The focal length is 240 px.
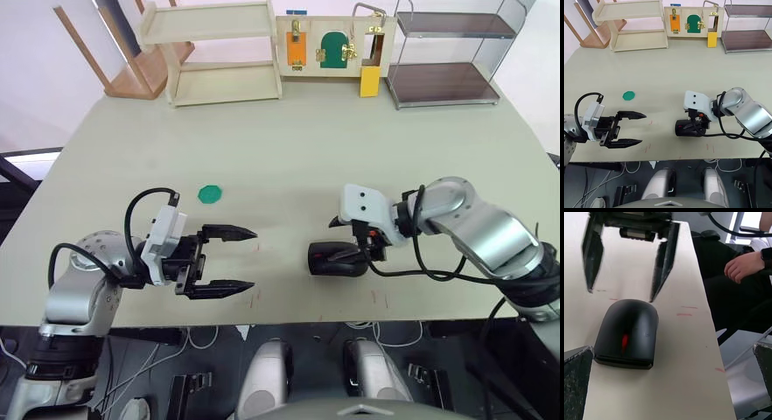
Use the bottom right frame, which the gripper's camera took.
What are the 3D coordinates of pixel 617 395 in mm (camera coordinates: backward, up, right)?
(-197, -68, -43)

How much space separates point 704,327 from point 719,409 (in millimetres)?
115

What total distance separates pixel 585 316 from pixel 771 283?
0.83 meters

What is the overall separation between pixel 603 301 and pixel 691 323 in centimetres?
11.9

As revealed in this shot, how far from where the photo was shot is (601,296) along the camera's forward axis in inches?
12.78

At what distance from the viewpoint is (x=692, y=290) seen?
0.37 m

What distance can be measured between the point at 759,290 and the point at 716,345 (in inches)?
28.95

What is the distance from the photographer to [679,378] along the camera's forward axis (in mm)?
225

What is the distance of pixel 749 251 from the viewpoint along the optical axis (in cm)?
102.0

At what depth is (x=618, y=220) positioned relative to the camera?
0.753 feet

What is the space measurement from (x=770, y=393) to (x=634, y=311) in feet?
0.60

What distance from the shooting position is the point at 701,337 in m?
0.28

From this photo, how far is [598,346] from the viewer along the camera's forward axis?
22.2 cm

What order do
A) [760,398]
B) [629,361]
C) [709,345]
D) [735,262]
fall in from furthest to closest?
[735,262] → [760,398] → [709,345] → [629,361]

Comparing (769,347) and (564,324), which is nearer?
(769,347)

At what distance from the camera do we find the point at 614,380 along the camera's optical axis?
21.1 centimetres

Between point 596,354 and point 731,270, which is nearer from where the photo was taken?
point 596,354

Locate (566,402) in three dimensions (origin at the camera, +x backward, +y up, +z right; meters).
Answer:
(-0.070, -0.026, -0.031)

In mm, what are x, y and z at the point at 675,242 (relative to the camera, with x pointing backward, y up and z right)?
(-223, 67, 7)

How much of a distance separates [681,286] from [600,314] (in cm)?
14.5

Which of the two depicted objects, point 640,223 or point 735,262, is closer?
point 640,223

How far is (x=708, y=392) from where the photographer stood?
21.5 cm

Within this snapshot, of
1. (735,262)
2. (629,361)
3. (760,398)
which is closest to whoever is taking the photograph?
(629,361)
